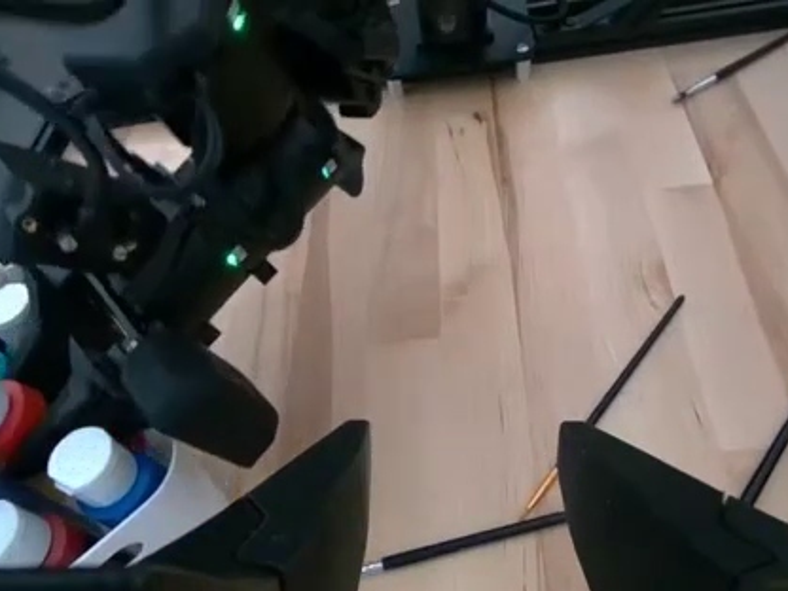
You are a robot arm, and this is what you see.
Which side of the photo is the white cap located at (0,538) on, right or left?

left

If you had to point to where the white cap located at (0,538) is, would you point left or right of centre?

left

